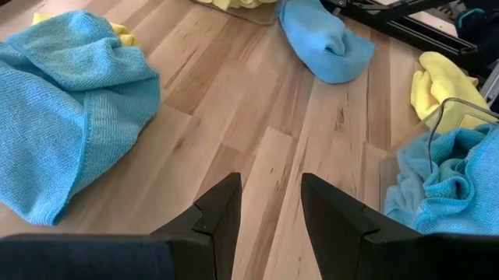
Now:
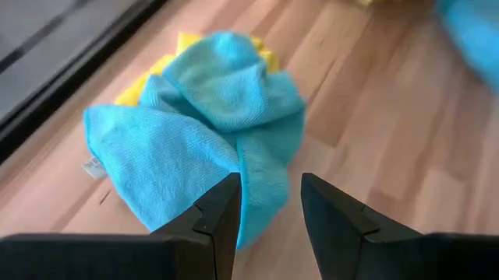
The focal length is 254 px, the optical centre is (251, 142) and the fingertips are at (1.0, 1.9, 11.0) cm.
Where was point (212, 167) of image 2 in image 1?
[56, 119]
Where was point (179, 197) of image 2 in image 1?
[18, 149]
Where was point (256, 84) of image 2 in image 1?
[103, 51]
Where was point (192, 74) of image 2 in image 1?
[41, 43]
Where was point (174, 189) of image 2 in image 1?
[11, 140]
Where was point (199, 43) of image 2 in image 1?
[51, 19]
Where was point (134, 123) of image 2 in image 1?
out of view
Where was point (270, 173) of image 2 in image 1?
[115, 122]
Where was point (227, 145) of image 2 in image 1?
[72, 100]
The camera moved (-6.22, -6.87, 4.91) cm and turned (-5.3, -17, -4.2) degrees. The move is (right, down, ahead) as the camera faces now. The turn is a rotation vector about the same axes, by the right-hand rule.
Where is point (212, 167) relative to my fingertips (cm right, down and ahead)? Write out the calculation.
Same point in image 1: (56, 119)
Lens distortion: small
Corrected for the turn = (56, 119) rotated by (5.3, 17, 4.2) degrees = (157, 91)
Parallax in y = 91 - 167 = -76 px
Pixels from centre = 91 - 142 = -51 px
Depth = (focal length * move down - pixels from centre * move ahead) / parallax = (254 * (-6.87) - (-51) * 4.91) / (-76) = (-1744.98 - (-250.41)) / (-76) = -1494.57 / (-76) = 19.7 cm
Right of the camera = (x - centre x) * depth / focal length = (212 - 251) * 19.7 / 254 = -3.0 cm
Down from the camera = (y - centre y) * depth / focal length = (167 - 142) * 19.7 / 254 = 1.9 cm
From the fingertips = (right, down, depth) - fingertips = (-3.0, 1.9, 19.7) - (1.0, 1.9, 11.0) = (-4.0, 0.0, 8.7) cm
Between the fingers? no
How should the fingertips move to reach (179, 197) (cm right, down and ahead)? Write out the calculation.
Same point in image 1: (18, 149)
Lens distortion: small
Corrected for the turn = (18, 149) rotated by (5.3, 17, 4.2) degrees = (130, 115)
Parallax in y = 115 - 197 = -82 px
Pixels from centre = 115 - 142 = -27 px
Depth = (focal length * move down - pixels from centre * move ahead) / parallax = (254 * (-6.87) - (-27) * 4.91) / (-82) = (-1744.98 - (-132.57)) / (-82) = -1612.41 / (-82) = 19.7 cm
Right of the camera = (x - centre x) * depth / focal length = (179 - 251) * 19.7 / 254 = -5.6 cm
Down from the camera = (y - centre y) * depth / focal length = (197 - 142) * 19.7 / 254 = 4.3 cm
From the fingertips = (right, down, depth) - fingertips = (-5.6, 4.3, 19.7) - (1.0, 1.9, 11.0) = (-6.6, 2.4, 8.7) cm
Between the fingers? no
